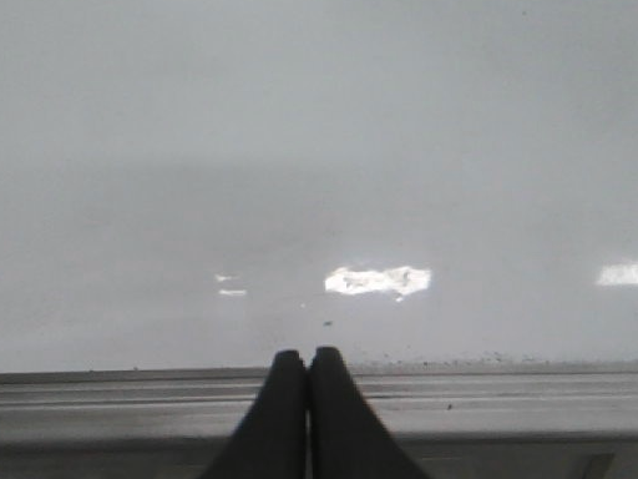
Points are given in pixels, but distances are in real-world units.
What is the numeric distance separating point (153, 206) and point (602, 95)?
130 millimetres

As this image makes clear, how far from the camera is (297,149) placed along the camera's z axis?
0.561ft

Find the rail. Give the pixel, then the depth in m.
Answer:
(527, 397), 0.169 m

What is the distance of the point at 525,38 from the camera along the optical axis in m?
0.175

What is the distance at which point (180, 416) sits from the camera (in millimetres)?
166

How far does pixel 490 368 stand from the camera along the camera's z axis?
171mm

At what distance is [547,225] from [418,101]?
5.0cm

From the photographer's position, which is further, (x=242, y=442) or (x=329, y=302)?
(x=329, y=302)

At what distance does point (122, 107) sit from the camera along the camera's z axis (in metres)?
0.169

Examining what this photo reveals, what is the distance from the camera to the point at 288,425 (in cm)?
8.5

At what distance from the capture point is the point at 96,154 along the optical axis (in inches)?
6.63

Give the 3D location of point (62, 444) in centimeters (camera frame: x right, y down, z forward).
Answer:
(-6.8, 5.4, 16.3)

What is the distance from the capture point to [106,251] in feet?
0.550

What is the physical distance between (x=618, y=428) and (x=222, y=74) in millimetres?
144

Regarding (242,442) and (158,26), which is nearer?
(242,442)

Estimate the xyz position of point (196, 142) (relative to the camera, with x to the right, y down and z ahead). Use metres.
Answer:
(-0.034, -0.027, 0.170)

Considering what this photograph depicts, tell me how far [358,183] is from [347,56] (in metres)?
0.036

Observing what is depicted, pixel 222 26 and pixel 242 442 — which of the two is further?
pixel 222 26
